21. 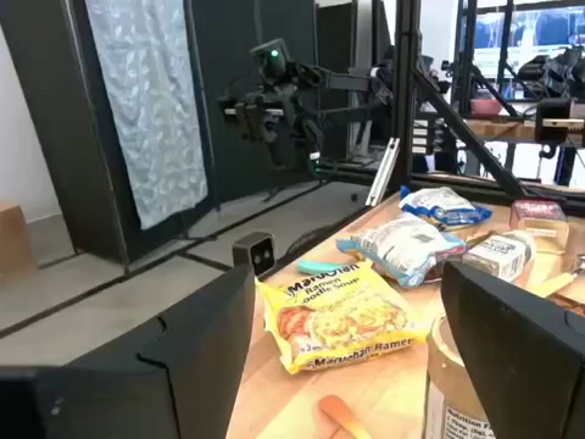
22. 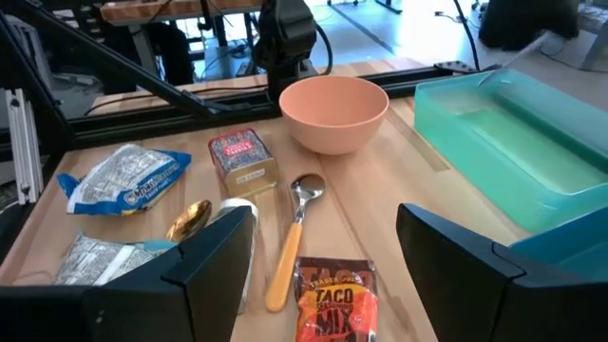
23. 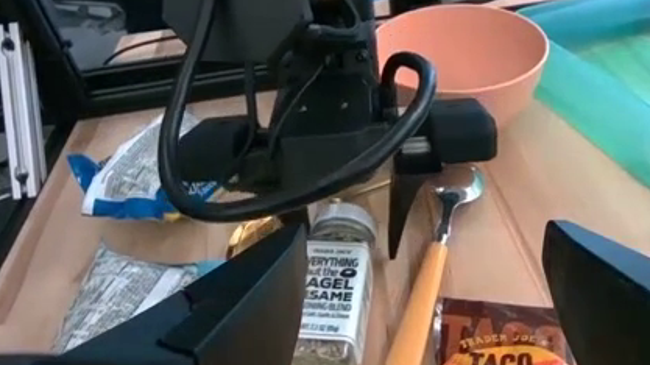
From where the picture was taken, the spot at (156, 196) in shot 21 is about 2.66 meters away.
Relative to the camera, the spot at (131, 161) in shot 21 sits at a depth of 2.47 meters.
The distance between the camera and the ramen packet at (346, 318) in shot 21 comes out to 0.34 meters.
